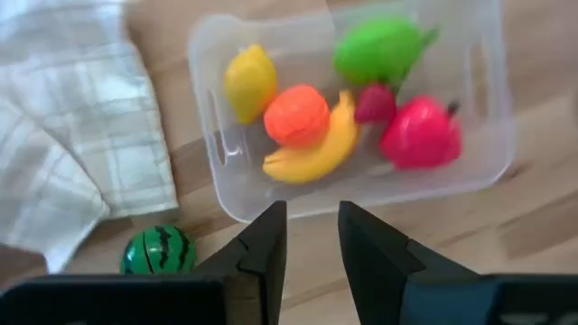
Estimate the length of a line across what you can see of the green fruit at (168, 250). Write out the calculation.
Actual span ≈ 5.6 cm
Endpoints: (125, 250), (194, 250)
Apparent span = 194 - 125 = 69 px
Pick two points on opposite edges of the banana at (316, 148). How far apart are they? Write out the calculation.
Actual span ≈ 8.1 cm
Endpoints: (279, 181), (353, 117)
Apparent span = √((353 - 279)² + (181 - 117)²) = 98 px
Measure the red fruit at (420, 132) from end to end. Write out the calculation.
Actual span ≈ 5.8 cm
Endpoints: (383, 135), (460, 129)
Apparent span = √((460 - 383)² + (135 - 129)²) = 77 px
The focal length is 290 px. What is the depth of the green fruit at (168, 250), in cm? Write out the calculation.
Distance = focal length × actual span / apparent span = 290 × 5.6 / 69 = 23.5 cm
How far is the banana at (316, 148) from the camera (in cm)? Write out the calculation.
Distance = focal length × actual span / apparent span = 290 × 8.1 / 98 = 24.0 cm
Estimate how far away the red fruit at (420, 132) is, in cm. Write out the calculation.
Distance = focal length × actual span / apparent span = 290 × 5.8 / 77 = 21.8 cm
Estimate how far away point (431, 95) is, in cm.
26.5
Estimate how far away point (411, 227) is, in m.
0.28
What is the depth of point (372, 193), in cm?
27.5
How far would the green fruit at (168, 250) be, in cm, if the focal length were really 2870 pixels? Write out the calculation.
Distance = focal length × actual span / apparent span = 2870 × 5.6 / 69 = 232.9 cm
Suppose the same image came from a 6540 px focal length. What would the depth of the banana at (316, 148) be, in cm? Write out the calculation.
Distance = focal length × actual span / apparent span = 6540 × 8.1 / 98 = 540.6 cm
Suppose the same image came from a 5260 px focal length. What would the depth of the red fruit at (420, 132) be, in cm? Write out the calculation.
Distance = focal length × actual span / apparent span = 5260 × 5.8 / 77 = 396.2 cm
